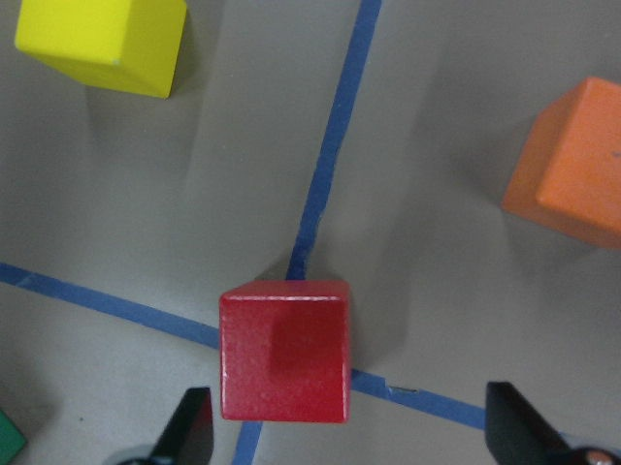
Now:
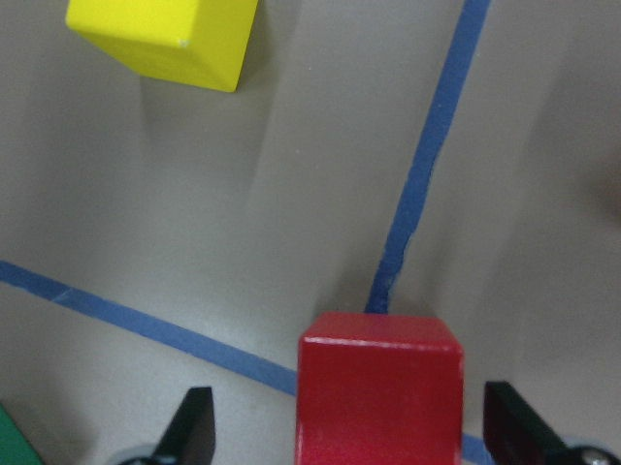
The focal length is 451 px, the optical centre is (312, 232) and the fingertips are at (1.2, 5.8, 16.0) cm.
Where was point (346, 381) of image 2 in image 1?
[257, 328]
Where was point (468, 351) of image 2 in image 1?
[369, 306]
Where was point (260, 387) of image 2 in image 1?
[201, 348]
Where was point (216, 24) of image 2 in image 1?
[145, 43]
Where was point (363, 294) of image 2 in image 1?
[284, 264]
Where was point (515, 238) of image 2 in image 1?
[404, 213]
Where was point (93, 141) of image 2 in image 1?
[46, 145]
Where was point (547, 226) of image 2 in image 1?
[428, 202]
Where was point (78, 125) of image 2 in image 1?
[32, 131]
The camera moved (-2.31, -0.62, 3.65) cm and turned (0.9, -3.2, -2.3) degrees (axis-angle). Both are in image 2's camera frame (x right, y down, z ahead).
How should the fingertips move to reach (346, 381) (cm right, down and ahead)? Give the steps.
Same point in image 1: (257, 328)
Lens distortion: small
With the camera's turn undone = (257, 328) rotated by (-0.9, 3.2, 2.3) degrees = (278, 333)
Shift in x = 278 - 346 = -68 px
Pixels from centre = 278 - 312 = -34 px
Depth = (focal length * move right - pixels from centre * move ahead) / shift = (451 * (-2.31) - (-34) * 3.65) / (-68) = (-1041.81 - (-124.1)) / (-68) = -917.71 / (-68) = 13.5 cm
Right of the camera = (x - centre x) * depth / focal length = (346 - 312) * 13.5 / 451 = 1.0 cm
Down from the camera = (y - centre y) * depth / focal length = (381 - 232) * 13.5 / 451 = 4.5 cm
From the fingertips = (right, down, depth) - fingertips = (1.0, 4.5, 13.5) - (1.2, 5.8, 16.0) = (-0.2, -1.3, -2.5) cm
Between the fingers? maybe
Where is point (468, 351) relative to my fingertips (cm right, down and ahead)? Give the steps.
Same point in image 1: (369, 306)
Lens distortion: small
With the camera's turn undone = (369, 306) rotated by (-0.9, 3.2, 2.3) degrees = (392, 317)
Shift in x = 392 - 468 = -76 px
Pixels from centre = 392 - 312 = 80 px
Depth = (focal length * move right - pixels from centre * move ahead) / shift = (451 * (-2.31) - 80 * 3.65) / (-76) = (-1041.81 - 292) / (-76) = -1333.81 / (-76) = 17.6 cm
Right of the camera = (x - centre x) * depth / focal length = (468 - 312) * 17.6 / 451 = 6.1 cm
Down from the camera = (y - centre y) * depth / focal length = (351 - 232) * 17.6 / 451 = 4.6 cm
From the fingertips = (right, down, depth) - fingertips = (6.1, 4.6, 17.6) - (1.2, 5.8, 16.0) = (4.9, -1.2, 1.6) cm
Between the fingers? no
